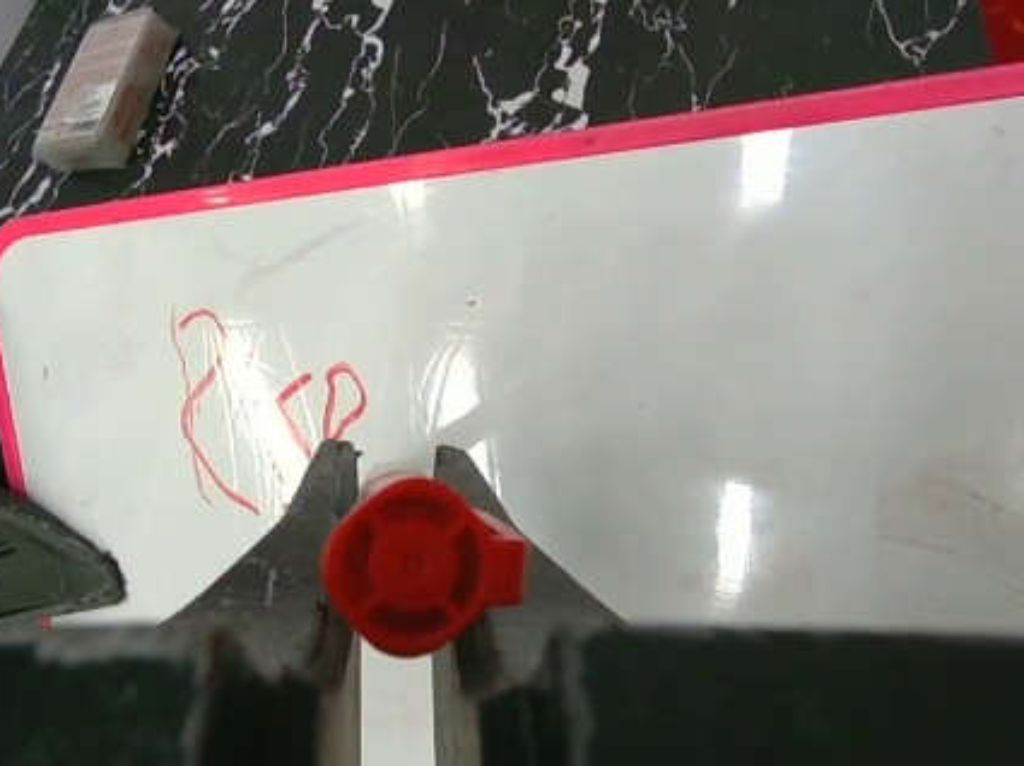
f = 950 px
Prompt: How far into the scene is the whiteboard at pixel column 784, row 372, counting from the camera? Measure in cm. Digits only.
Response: 19.1

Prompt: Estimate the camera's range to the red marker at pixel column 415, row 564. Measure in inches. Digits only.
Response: 3.3

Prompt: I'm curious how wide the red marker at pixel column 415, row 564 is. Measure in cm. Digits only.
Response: 1.4

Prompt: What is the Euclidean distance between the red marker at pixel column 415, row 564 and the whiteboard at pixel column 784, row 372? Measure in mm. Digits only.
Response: 131

